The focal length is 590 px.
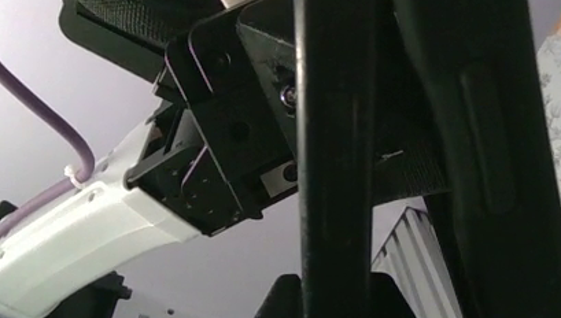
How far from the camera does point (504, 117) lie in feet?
0.196

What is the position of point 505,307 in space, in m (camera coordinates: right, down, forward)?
(0.027, 0.017, 0.069)

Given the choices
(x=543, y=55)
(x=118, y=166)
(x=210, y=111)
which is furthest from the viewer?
(x=543, y=55)

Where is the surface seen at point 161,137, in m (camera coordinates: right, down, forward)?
(-0.062, -0.012, 0.318)

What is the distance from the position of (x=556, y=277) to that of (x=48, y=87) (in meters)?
0.717

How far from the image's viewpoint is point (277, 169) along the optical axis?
192 mm

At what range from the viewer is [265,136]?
7.16 inches

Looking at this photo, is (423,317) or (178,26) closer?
(178,26)

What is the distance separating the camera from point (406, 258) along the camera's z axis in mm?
785

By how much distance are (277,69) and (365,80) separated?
9.6 cm

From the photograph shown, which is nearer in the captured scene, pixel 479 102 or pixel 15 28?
pixel 479 102

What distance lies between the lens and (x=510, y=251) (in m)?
0.066

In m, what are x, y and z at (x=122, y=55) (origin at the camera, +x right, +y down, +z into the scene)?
(-0.069, -0.046, 0.265)

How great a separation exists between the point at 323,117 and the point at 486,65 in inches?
0.72

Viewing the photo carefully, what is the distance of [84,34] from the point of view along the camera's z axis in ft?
0.855

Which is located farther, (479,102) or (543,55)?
(543,55)

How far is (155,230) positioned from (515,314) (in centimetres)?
28.5

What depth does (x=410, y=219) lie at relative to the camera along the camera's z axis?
809 mm

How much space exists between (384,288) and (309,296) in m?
0.015

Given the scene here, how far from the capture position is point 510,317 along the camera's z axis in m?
0.070

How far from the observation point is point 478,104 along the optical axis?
0.194ft

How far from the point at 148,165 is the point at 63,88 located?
45.7cm

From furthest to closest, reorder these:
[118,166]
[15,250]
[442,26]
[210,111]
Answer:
[15,250] > [118,166] > [210,111] > [442,26]
